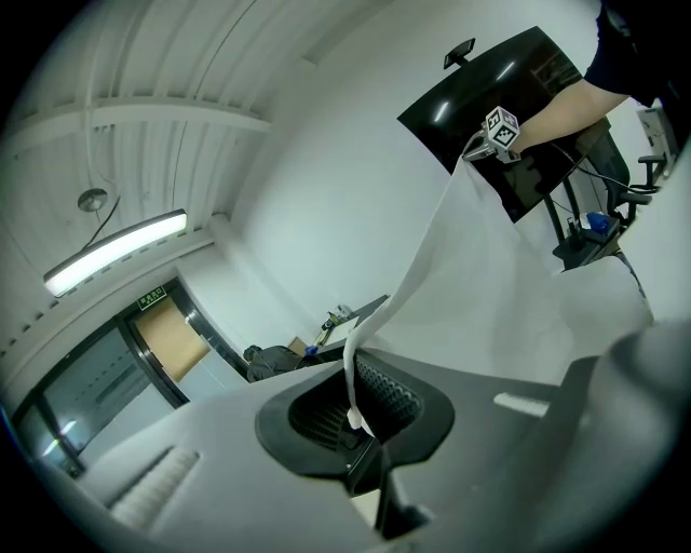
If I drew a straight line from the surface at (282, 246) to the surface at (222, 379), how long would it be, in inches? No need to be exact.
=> approximately 68 inches
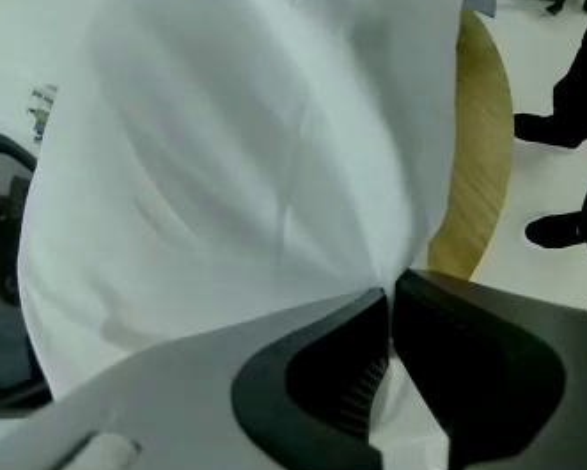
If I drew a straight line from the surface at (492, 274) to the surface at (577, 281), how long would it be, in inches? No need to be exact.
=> approximately 11 inches
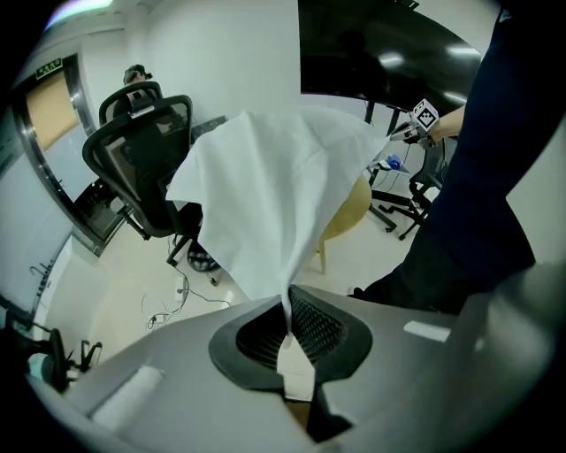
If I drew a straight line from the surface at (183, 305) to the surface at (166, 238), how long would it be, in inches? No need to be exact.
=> approximately 29 inches
